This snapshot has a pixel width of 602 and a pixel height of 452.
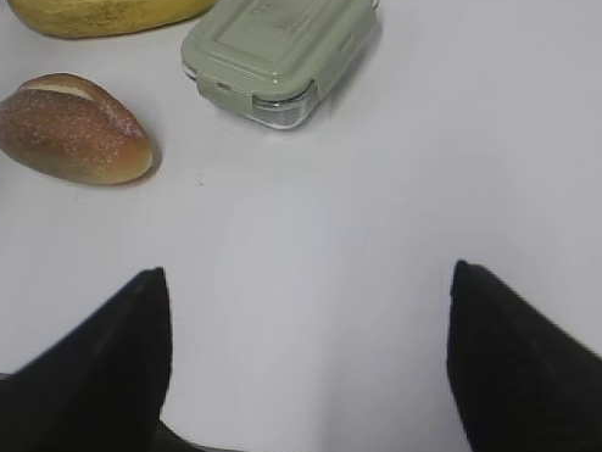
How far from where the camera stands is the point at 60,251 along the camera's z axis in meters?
0.391

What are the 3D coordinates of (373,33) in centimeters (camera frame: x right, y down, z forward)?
(5.8, -15.5, 47.2)

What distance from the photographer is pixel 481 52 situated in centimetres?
44.9

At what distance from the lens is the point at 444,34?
1.523 ft

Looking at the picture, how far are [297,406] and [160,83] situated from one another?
0.886 ft

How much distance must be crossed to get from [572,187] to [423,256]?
0.110 meters

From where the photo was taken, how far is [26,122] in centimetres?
37.4

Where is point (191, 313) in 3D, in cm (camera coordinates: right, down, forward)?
(-6.4, 5.2, 36.0)

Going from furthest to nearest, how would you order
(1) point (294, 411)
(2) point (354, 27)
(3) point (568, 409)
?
(2) point (354, 27) → (1) point (294, 411) → (3) point (568, 409)

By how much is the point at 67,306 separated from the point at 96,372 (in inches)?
12.14

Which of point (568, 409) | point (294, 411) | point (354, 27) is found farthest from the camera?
point (354, 27)

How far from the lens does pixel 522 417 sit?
0.088m

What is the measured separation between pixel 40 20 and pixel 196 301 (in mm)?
281

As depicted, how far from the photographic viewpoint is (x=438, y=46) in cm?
45.7

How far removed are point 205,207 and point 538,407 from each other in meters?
0.333

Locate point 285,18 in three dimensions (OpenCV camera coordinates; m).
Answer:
(-0.011, -0.142, 0.403)

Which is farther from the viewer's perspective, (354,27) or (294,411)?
(354,27)

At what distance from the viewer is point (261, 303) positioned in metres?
0.360

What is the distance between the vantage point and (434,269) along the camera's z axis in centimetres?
36.0

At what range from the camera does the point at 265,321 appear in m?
0.354

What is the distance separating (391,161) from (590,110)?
14.5 cm

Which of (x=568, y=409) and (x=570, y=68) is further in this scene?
(x=570, y=68)
